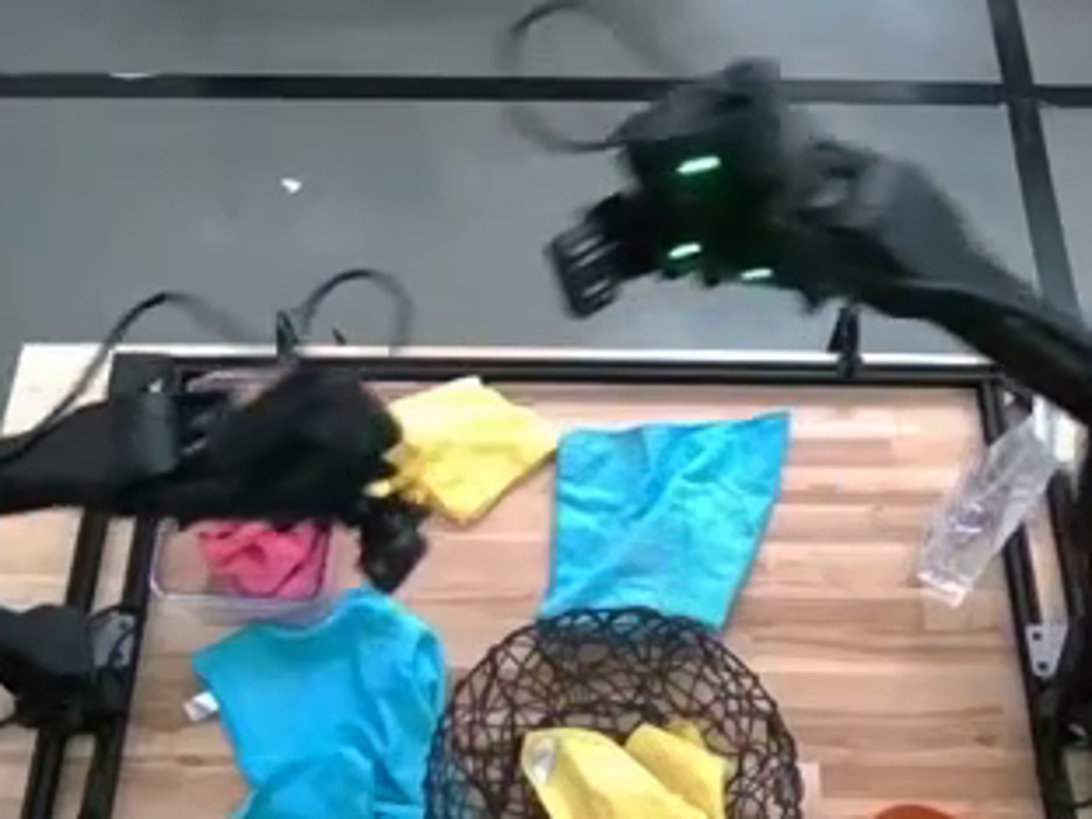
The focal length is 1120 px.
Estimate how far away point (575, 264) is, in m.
0.71
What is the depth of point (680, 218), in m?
0.71
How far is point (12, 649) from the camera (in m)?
0.87
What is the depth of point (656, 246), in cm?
73.5
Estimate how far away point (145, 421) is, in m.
0.69
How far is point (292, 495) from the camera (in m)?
0.77
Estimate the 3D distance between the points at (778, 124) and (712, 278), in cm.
12.6
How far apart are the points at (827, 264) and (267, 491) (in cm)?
38.8
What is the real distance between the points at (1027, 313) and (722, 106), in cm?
21.3
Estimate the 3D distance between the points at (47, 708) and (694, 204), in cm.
65.9
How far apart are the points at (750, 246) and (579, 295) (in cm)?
11.6
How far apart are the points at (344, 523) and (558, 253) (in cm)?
26.5
